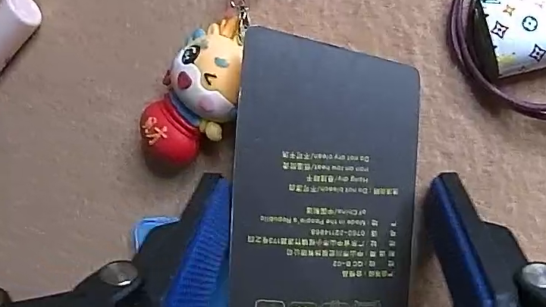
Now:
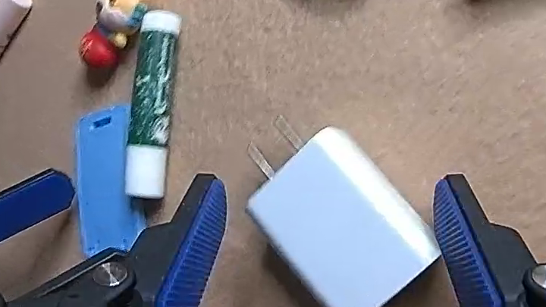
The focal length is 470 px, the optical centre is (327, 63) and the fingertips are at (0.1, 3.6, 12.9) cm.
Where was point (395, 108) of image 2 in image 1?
out of view
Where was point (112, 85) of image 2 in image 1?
[190, 182]
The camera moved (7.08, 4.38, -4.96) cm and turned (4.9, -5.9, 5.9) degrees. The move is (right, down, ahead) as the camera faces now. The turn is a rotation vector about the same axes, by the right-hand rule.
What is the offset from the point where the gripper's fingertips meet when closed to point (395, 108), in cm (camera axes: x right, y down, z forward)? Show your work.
In image 1: out of view, so can't triangulate
Depth by eye ≈ 14.3 cm
Right of the camera = (x - centre x) · depth / focal length = (395 - 327) · 14.3 / 470 = 2.1 cm
Down from the camera = (y - centre y) · depth / focal length = (108 - 63) · 14.3 / 470 = 1.4 cm
Offset = (right, down, depth) - fingertips = (2.1, 1.4, 14.3) - (0.1, 3.6, 12.9) = (2.0, -2.2, 1.4) cm
Would closing now pinch that exact spot? no
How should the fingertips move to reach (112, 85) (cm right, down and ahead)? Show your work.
In image 1: (190, 182)
Lens distortion: large, but it has little effect on this depth
Corrected for the turn = (190, 182) rotated by (-4.9, 5.9, -5.9) degrees = (253, 234)
Disparity in y = 234 - 85 = 149 px
Pixels from centre = 234 - 63 = 171 px
Depth = (focal length · move down - pixels from centre · move ahead) / disparity = (470 · 4.38 - 171 · (-4.96)) / 149 = (2058.6 - (-848.16)) / 149 = 2906.76 / 149 = 19.5 cm
Right of the camera ≈ -9.6 cm
Down from the camera ≈ 1.0 cm
Offset = (right, down, depth) - fingertips = (-9.6, 1.0, 19.5) - (0.1, 3.6, 12.9) = (-9.7, -2.6, 6.6) cm
Would closing now pinch that exact spot? no
